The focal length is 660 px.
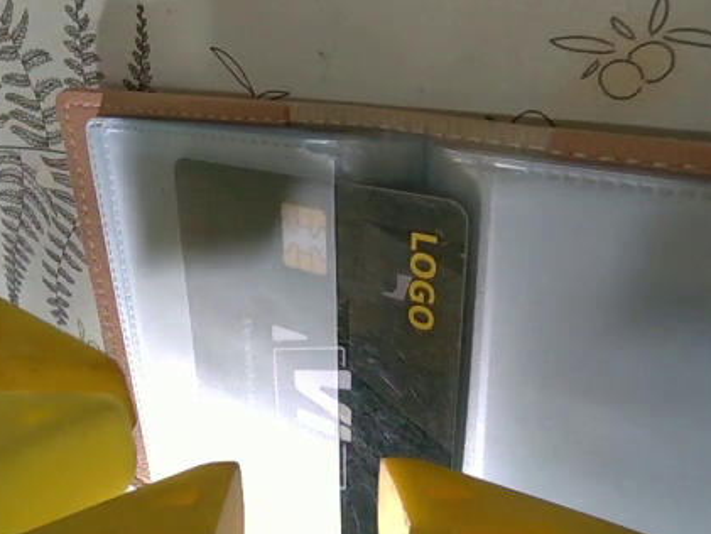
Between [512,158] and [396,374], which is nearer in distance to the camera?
[512,158]

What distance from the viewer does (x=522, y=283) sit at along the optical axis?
92 mm

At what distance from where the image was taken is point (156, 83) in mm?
126

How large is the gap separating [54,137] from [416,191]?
9.7cm

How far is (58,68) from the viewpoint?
139 millimetres

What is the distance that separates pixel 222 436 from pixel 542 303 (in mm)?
80

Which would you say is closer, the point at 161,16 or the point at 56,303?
the point at 161,16

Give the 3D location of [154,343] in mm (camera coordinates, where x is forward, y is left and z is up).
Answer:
(143, 44, -17)

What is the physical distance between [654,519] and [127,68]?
0.12 metres

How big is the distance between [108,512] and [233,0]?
0.268 feet

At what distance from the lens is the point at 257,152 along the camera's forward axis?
0.11 m

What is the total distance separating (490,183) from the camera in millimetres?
89

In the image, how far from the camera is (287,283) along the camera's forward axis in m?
0.11

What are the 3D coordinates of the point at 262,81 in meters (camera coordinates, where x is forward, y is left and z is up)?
(0.112, 0.016, 0.032)

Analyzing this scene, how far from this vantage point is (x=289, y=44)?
0.11 m

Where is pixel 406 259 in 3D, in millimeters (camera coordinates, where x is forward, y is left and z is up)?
(99, -7, 1)

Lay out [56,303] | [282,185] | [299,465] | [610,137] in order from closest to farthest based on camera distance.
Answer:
1. [610,137]
2. [282,185]
3. [299,465]
4. [56,303]

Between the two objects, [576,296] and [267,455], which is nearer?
[576,296]

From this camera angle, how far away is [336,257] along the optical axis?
0.11 meters

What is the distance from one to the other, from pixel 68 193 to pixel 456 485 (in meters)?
0.12

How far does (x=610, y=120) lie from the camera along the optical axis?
0.09 meters

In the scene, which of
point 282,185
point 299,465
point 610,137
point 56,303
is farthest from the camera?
point 56,303

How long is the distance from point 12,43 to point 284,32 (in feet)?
0.26
